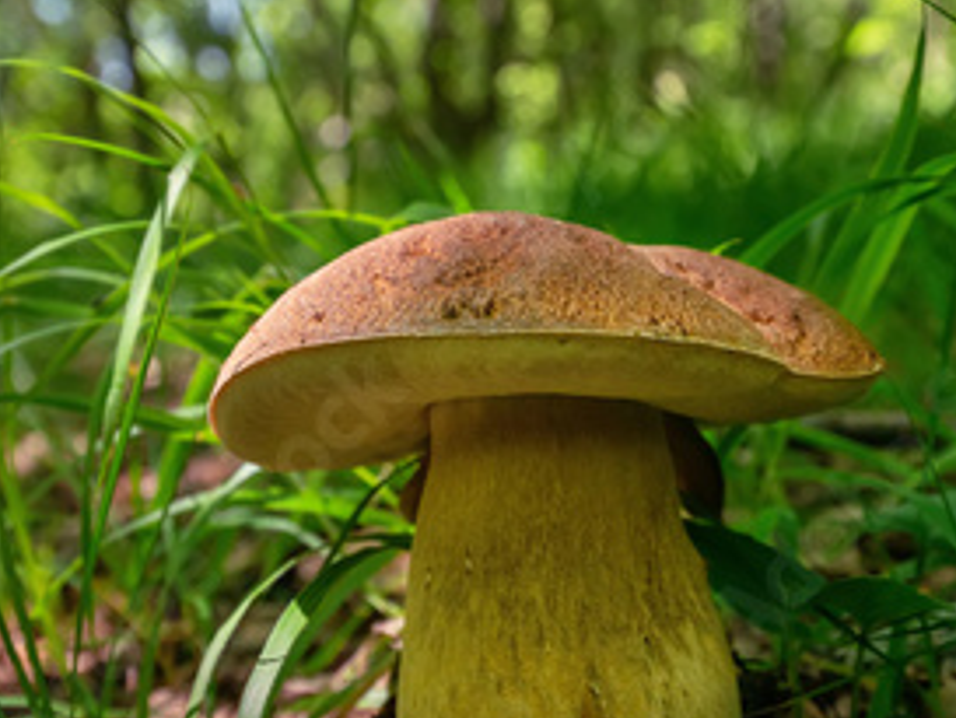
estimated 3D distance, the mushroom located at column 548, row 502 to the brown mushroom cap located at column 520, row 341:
6 cm.
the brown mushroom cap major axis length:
12 cm.
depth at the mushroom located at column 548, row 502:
27 cm.
